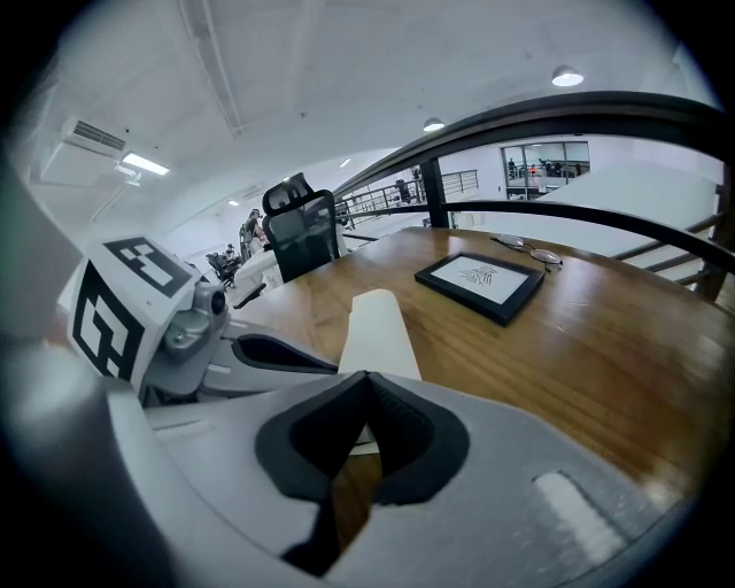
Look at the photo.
### Camera distance of the point at (230, 286)?
403.1cm

### Between the point at (230, 286) and the point at (277, 167), what's the distance?
331.7cm

### How long would a straight line from the point at (470, 283) to the point at (503, 241) be?
14.9cm

### How far away does the point at (330, 224) sit from the point where this was shot?
91.6cm

